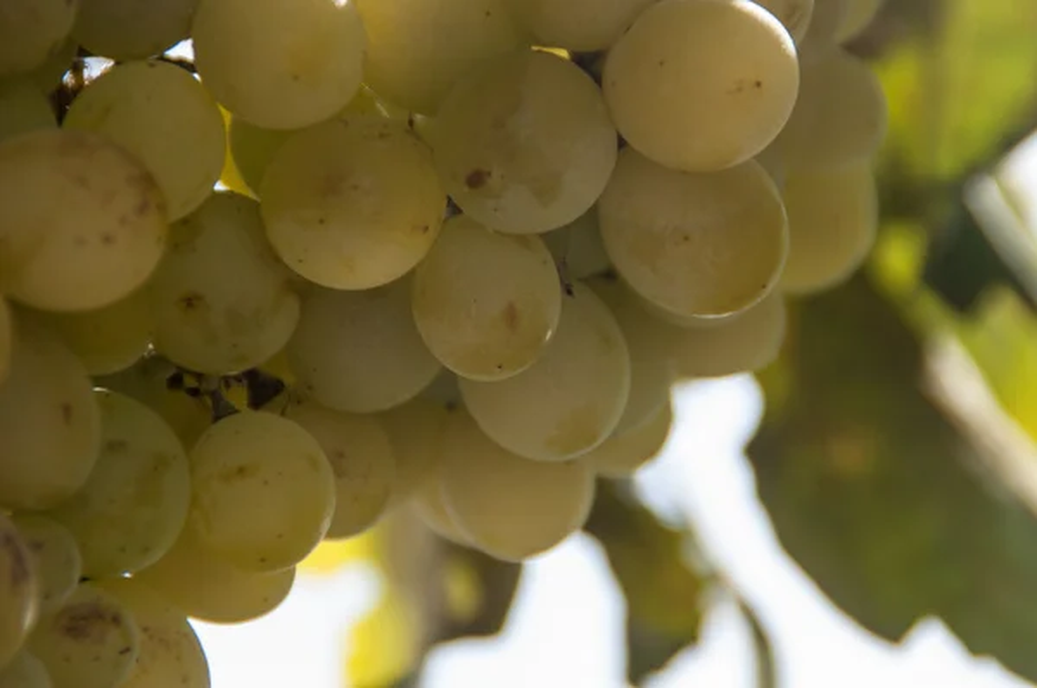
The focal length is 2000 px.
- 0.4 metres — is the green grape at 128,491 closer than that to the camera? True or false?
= true
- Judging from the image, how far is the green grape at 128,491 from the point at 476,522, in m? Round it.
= 0.05
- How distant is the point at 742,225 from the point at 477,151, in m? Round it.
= 0.03
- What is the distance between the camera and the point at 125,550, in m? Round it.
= 0.20
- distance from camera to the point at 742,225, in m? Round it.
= 0.20
